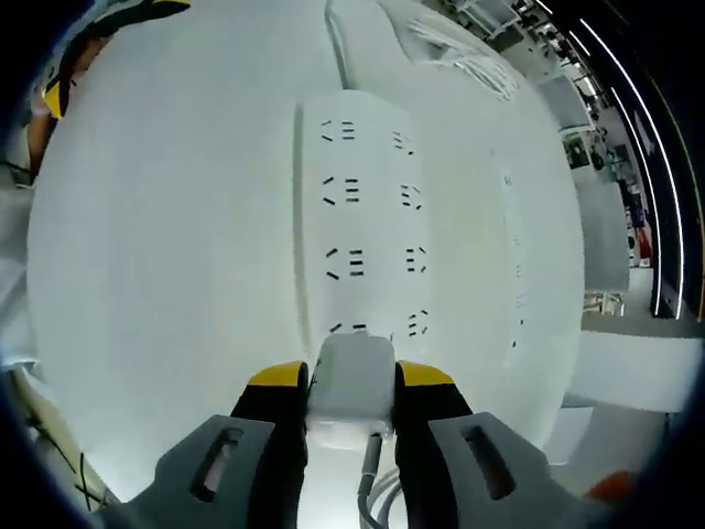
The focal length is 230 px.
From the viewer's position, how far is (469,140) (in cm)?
22.7

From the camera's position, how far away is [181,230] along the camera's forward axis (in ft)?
0.419

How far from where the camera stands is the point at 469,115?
23.4 cm

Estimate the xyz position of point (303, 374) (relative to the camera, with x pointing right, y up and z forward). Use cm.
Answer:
(-2.0, -4.6, 9.0)

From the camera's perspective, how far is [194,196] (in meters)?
0.131

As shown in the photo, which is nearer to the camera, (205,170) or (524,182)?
(205,170)

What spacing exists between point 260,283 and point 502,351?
292 mm

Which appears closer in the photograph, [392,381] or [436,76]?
[392,381]

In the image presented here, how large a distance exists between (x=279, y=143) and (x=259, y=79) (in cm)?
7.3

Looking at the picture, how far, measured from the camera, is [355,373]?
0.089 metres

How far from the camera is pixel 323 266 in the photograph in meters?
0.134

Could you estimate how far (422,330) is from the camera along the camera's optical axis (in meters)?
0.155

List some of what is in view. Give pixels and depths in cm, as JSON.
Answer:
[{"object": "white rectangular charger block", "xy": [353, 380], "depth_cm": 8.6}]

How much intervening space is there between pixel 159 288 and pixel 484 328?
0.999 feet

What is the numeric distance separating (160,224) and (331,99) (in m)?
0.150

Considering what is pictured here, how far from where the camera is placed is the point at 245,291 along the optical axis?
0.474 ft

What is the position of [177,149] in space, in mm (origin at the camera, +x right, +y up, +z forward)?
(-129, 86, 122)

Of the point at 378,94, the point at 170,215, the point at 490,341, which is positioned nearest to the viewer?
the point at 170,215
